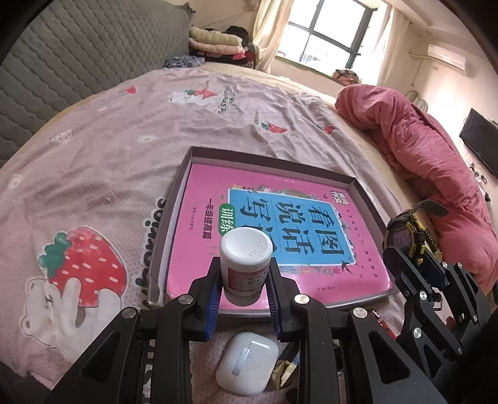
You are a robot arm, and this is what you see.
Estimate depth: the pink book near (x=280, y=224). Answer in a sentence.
The pink book near (x=280, y=224) has a depth from the camera of 24.0 centimetres.
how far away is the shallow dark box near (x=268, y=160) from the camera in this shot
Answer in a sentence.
The z-distance from the camera to the shallow dark box near (x=268, y=160) is 29.4 centimetres.
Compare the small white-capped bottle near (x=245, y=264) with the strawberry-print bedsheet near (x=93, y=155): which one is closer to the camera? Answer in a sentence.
Between the small white-capped bottle near (x=245, y=264) and the strawberry-print bedsheet near (x=93, y=155), the one more in the foreground is the small white-capped bottle.
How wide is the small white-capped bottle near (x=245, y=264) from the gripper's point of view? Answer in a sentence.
The small white-capped bottle near (x=245, y=264) has a width of 2.4 centimetres.
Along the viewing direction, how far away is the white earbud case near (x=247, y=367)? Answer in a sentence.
Seen from the camera, the white earbud case near (x=247, y=367) lies at a depth of 11.9 centimetres.
